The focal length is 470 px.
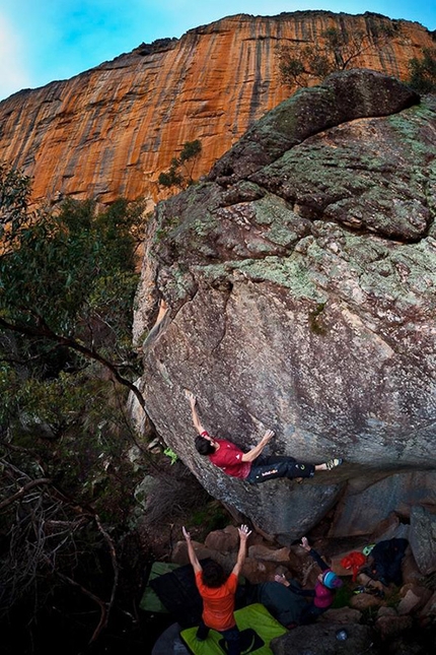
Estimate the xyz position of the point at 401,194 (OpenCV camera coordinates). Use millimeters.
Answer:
(2458, -1784, 6371)

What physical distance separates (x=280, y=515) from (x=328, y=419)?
2456 millimetres

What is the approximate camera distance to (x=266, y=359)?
6.11 metres

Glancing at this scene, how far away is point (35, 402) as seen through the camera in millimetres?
10648

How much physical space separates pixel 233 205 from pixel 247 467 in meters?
3.62

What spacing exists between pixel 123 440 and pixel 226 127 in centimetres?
3157

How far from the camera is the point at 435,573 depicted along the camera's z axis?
21.6ft

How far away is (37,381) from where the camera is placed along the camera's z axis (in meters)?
11.5

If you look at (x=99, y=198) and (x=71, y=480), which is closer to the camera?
(x=71, y=480)

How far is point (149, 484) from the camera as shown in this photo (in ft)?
35.1

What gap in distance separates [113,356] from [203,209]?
5350 millimetres

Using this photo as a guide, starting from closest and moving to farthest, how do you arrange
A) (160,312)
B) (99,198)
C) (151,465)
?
1. (160,312)
2. (151,465)
3. (99,198)

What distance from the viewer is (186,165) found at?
36.8m

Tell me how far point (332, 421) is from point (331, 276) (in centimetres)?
182

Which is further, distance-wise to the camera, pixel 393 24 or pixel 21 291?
pixel 393 24

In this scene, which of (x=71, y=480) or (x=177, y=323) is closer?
(x=177, y=323)

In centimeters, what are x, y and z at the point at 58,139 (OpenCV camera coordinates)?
(-1464, -1720, 4350)

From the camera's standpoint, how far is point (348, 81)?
7.94 m

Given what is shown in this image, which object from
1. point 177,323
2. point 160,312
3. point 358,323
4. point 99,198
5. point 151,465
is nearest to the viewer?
point 358,323

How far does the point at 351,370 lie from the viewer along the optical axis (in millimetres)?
5676

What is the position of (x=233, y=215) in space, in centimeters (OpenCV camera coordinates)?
(22, -156, 662)

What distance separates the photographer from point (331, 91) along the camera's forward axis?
7.78 metres

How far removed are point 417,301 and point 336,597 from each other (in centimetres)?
461
